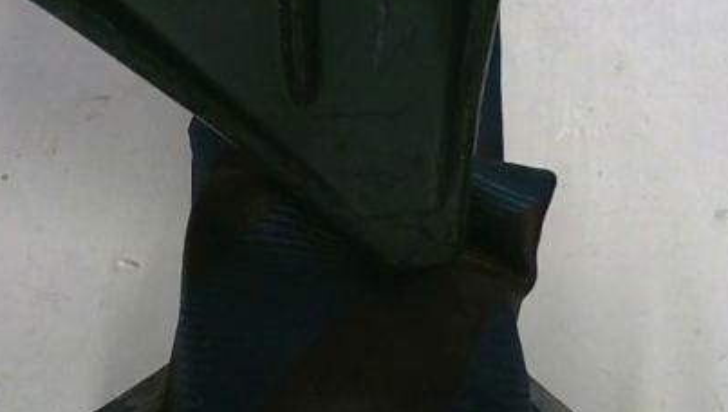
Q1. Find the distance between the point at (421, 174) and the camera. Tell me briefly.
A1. The depth is 105 millimetres.

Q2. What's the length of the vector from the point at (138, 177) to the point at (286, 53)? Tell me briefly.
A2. My estimate is 83 millimetres.

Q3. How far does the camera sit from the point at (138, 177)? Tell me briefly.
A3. It's roughly 168 millimetres from the lens.

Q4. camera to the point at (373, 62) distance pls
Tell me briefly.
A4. Somewhere near 97 millimetres.

